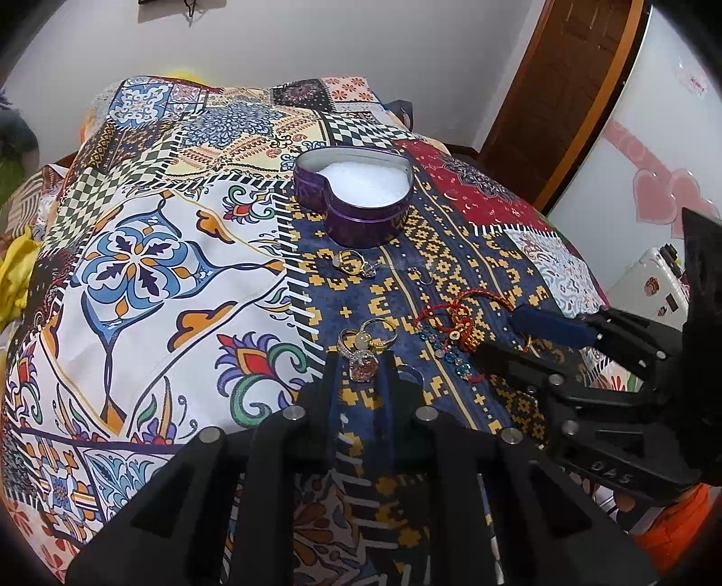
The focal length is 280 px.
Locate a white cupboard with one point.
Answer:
[632,135]

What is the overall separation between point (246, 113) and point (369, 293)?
0.281 m

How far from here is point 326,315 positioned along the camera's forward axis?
0.153m

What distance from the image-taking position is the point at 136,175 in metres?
0.171

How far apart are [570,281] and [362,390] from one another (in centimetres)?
21.6

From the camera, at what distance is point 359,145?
300mm

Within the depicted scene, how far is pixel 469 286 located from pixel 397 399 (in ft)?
0.400

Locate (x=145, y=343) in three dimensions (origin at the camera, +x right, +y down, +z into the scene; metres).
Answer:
(-0.092, 0.022, 0.090)

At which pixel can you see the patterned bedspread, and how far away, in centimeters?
[149, 280], 11.8 centimeters

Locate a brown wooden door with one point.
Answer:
(560,90)

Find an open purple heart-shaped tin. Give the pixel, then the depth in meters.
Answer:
(357, 194), 0.197 meters

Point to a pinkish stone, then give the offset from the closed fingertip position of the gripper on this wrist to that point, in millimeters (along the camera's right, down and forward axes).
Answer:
[361, 363], offset (0, 0, 0)

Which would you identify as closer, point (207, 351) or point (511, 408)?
point (207, 351)

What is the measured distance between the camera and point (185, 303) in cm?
12.0

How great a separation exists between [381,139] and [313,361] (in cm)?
30.9

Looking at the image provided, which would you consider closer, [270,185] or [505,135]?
[270,185]

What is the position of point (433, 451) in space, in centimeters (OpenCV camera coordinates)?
(1.9, 4.4, 6.5)

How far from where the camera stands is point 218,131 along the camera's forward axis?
242 millimetres

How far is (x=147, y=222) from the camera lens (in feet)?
0.463

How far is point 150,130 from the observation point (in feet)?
0.998

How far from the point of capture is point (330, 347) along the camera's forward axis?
0.141m

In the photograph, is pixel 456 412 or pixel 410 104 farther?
pixel 410 104

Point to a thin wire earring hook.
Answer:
[418,275]
